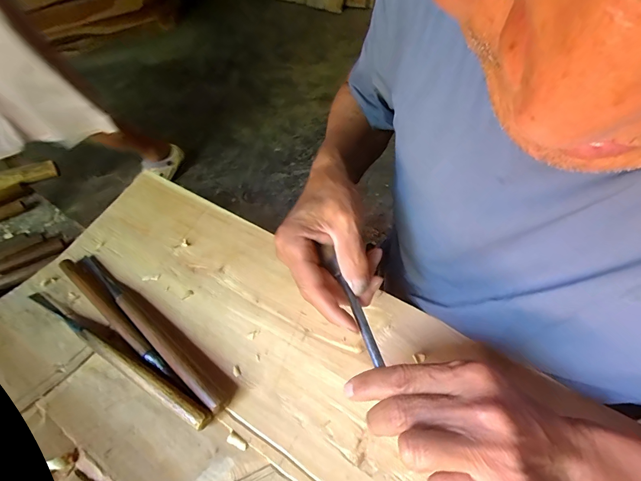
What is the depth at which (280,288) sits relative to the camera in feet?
1.200

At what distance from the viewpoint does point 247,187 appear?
4.272ft

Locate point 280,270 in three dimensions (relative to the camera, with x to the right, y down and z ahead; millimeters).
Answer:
(-45, 33, 377)

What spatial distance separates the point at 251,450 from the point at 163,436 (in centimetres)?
7.7

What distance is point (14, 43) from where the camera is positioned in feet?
2.349

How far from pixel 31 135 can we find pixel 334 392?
108.4cm

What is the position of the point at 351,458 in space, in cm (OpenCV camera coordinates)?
(2.6, 18.0, 28.0)

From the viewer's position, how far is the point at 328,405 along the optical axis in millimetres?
304

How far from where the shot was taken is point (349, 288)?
0.915 ft

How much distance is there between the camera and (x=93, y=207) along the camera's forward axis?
1255mm

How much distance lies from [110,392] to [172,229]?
18.9 cm

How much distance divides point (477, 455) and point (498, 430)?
0.058 ft

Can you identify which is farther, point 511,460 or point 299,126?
point 299,126

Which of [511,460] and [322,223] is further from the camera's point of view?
[322,223]

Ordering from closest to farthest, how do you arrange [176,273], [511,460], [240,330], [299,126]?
[511,460] < [240,330] < [176,273] < [299,126]

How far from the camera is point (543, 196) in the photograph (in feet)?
0.642

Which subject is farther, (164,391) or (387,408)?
(164,391)

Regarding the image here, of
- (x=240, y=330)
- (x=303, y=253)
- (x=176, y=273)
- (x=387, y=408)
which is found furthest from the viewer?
(x=176, y=273)

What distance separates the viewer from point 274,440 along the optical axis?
0.290 meters

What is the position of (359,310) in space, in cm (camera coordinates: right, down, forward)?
(3.1, 5.7, 27.3)

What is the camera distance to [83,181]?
3.898ft

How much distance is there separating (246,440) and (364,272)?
0.175 m

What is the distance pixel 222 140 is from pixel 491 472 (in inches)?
61.03
